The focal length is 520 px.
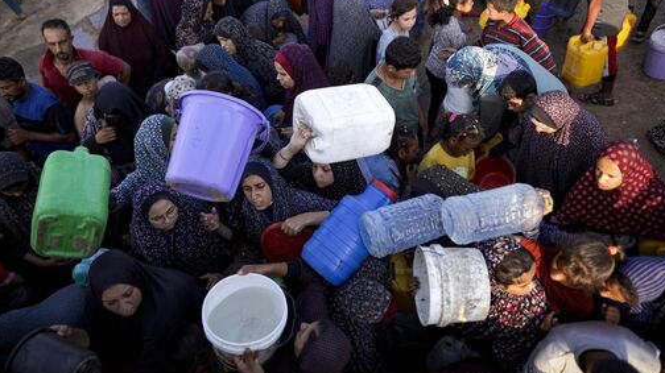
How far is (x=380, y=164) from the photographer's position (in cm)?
342

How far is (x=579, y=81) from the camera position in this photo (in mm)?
5121

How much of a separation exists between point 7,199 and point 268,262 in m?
1.74

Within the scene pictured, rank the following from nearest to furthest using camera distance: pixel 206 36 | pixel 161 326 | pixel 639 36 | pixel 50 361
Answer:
pixel 50 361 < pixel 161 326 < pixel 206 36 < pixel 639 36

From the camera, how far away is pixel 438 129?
14.0 ft

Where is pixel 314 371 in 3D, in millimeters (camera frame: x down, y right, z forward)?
(830, -80, 2326)

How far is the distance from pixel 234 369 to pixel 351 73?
287cm

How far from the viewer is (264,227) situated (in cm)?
318

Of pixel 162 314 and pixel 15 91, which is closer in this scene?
pixel 162 314

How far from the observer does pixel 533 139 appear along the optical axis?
356 cm

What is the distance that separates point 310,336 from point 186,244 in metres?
1.14

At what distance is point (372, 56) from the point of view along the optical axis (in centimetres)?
478

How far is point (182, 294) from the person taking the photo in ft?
9.48

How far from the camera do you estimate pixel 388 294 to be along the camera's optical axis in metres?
2.64

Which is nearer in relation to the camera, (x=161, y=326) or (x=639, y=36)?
(x=161, y=326)

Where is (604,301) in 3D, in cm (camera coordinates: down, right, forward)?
(59, 141, 268)

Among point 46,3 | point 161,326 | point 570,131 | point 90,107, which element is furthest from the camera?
point 46,3

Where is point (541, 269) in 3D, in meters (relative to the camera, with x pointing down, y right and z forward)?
(0.46, 1.16, 2.89)

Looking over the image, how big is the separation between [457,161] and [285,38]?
2.32 metres

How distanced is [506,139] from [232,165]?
90.5 inches

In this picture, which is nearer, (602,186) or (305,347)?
(305,347)

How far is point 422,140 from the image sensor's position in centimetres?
451

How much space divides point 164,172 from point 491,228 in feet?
7.00
